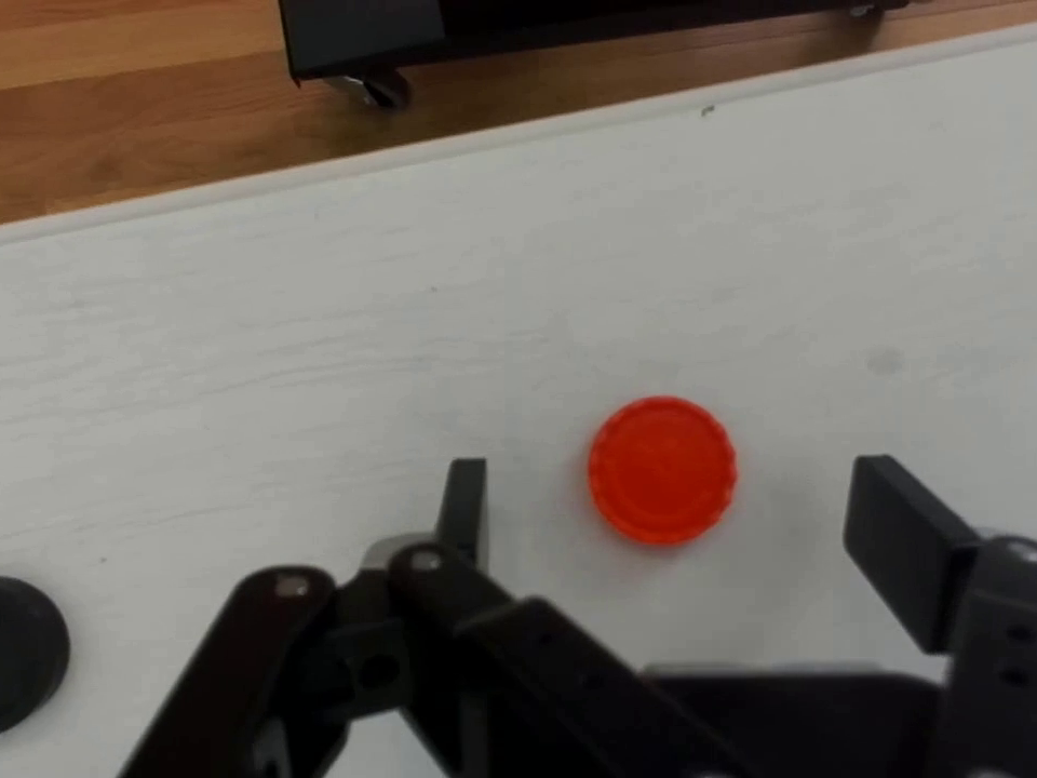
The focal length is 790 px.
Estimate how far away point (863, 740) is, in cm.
8.5
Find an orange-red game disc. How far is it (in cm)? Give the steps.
Pixel: (663, 463)
Edge pixels: (588, 470), (736, 470)
Apparent size = 736 − 588 = 148 px
Actual size ≈ 3.2 cm
Depth = focal length × actual size ÷ apparent size = 790 × 3.2 ÷ 148 = 17.1 cm
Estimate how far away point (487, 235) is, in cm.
17.5
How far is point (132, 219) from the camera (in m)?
0.172
